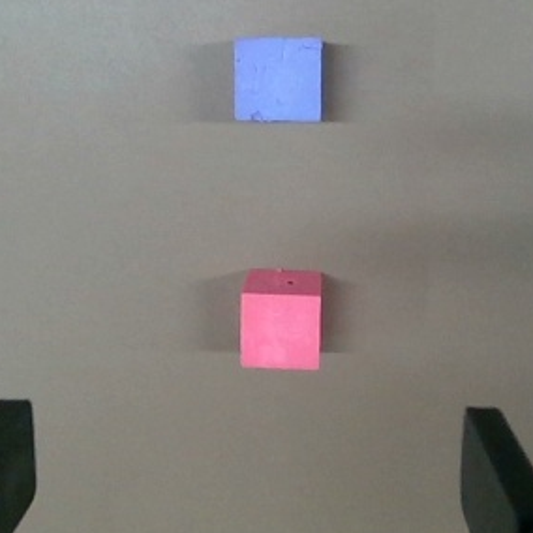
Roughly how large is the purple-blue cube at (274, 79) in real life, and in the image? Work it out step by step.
Actual size: about 6.1 cm
Endpoints: (235, 79), (321, 79)
Apparent size = 321 - 235 = 86 px
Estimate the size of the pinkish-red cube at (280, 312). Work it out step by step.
Actual size: about 7.5 cm
Endpoints: (279, 368), (282, 271)
Apparent size = sqrt((282 - 279)^2 + (368 - 271)^2) = 97 px
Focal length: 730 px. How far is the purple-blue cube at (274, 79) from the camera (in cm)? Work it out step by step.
Depth = focal length * actual size / apparent size = 730 * 6.1 / 86 = 51.8 cm
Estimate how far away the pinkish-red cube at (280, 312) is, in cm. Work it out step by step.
Depth = focal length * actual size / apparent size = 730 * 7.5 / 97 = 56.4 cm
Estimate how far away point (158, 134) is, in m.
0.584
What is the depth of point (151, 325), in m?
0.611
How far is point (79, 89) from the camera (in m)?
0.579
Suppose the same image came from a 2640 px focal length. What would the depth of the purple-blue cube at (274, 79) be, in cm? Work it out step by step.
Depth = focal length * actual size / apparent size = 2640 * 6.1 / 86 = 187.3 cm
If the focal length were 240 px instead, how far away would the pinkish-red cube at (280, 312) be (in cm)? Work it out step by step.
Depth = focal length * actual size / apparent size = 240 * 7.5 / 97 = 18.6 cm
